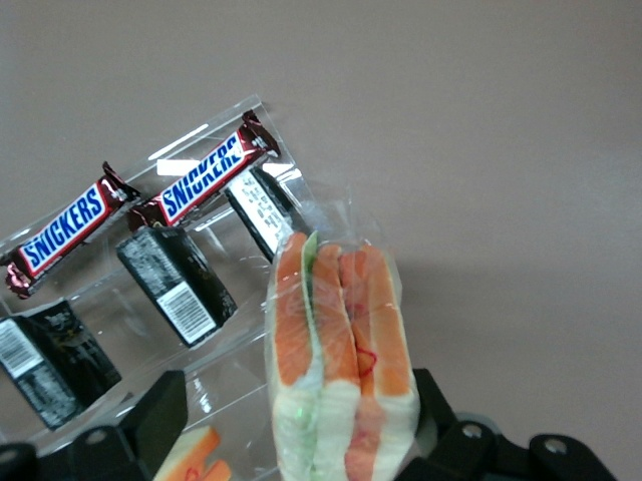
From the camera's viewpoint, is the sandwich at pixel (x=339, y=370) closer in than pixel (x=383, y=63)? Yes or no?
Yes
